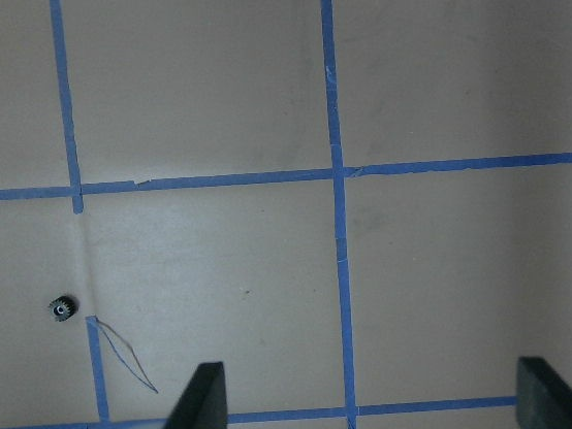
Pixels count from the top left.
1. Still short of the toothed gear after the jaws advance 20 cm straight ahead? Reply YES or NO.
YES.
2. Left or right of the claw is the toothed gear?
Left.
